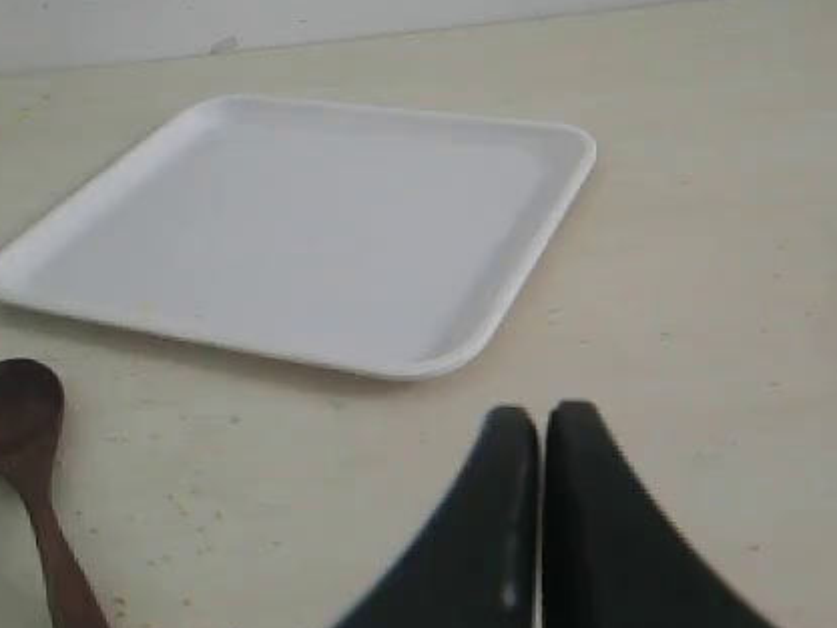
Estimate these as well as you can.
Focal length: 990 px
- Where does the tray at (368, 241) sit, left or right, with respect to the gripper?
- left
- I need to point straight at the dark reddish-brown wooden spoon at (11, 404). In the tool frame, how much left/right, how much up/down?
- 20.9 cm left and 13.9 cm down
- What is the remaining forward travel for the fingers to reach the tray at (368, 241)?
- 33.9 cm
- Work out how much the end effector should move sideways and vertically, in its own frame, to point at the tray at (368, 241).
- 8.0 cm left and 10.8 cm down
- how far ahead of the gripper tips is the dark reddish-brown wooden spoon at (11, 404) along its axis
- 24.7 cm
